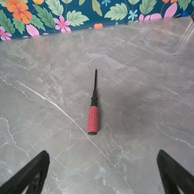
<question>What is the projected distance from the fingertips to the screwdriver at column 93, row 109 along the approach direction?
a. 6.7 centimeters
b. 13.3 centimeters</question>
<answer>b. 13.3 centimeters</answer>
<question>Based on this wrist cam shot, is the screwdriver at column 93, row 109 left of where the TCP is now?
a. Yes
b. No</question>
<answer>a. Yes</answer>
